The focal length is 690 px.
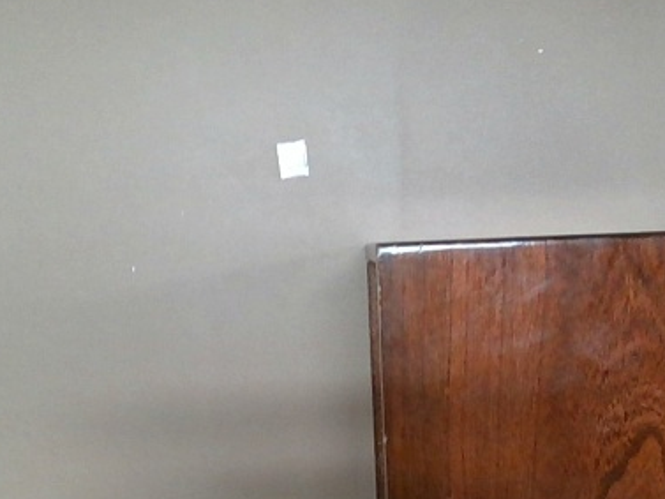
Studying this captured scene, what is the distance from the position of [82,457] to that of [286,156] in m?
0.322

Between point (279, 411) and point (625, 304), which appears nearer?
point (625, 304)

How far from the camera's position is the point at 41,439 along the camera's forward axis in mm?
599

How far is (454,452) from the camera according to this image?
386 millimetres

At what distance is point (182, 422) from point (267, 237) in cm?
18.0

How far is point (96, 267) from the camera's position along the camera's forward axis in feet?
1.964

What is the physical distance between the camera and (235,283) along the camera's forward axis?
0.597 m

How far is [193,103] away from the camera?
59.7cm

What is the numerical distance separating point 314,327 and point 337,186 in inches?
4.85

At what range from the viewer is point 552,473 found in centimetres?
38.6

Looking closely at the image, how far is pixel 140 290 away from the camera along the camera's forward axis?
23.54 inches

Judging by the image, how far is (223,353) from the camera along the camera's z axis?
0.597m

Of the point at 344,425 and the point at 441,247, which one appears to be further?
the point at 344,425

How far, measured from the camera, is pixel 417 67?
1.952 ft

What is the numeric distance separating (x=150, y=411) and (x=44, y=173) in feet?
0.734

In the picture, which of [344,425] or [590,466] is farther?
[344,425]

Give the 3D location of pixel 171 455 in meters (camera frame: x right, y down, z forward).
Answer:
(-0.143, 0.184, 0.597)

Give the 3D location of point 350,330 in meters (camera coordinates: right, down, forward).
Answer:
(0.016, 0.072, 0.595)

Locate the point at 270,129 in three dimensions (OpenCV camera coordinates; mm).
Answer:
(-52, -100, 597)

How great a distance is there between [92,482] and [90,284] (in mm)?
177

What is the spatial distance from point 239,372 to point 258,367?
0.018 meters
